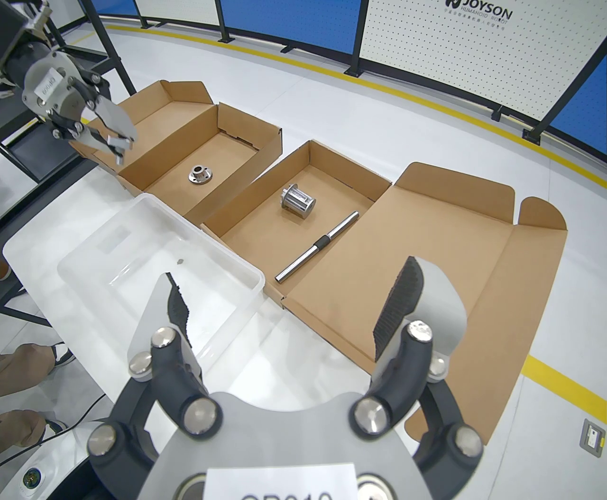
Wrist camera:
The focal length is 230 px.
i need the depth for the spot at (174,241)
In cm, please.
roughly 46.2 cm
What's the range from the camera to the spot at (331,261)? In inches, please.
roughly 14.4 in
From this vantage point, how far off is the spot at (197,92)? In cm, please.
roughly 57.8 cm
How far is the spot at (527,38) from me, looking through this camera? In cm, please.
roughly 91.4 cm
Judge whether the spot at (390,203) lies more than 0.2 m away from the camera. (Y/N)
Y
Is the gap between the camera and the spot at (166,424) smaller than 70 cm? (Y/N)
Y
